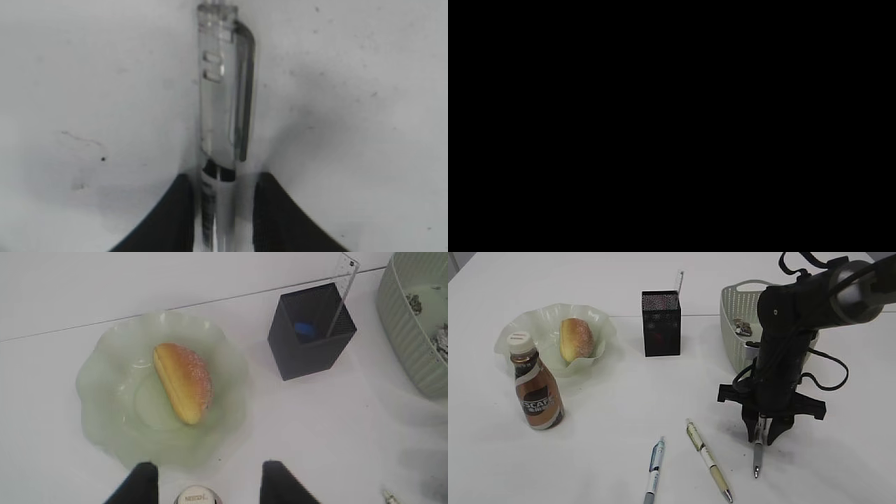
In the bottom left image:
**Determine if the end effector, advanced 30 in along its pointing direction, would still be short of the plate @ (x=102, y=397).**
No

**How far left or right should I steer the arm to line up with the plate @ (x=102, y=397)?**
Left by 5 in

